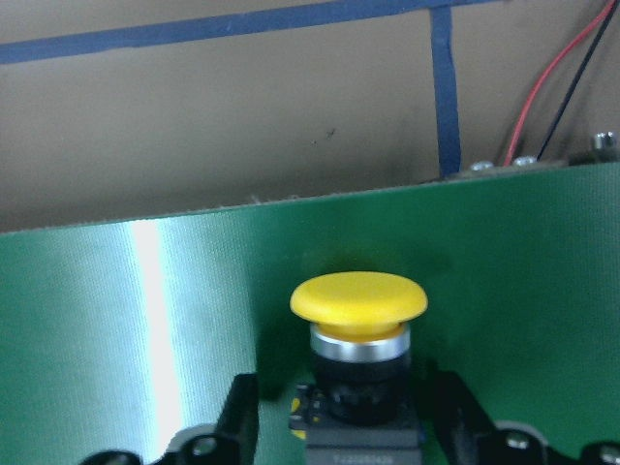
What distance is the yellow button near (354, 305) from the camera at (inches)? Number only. 5
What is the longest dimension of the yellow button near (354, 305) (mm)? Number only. 40
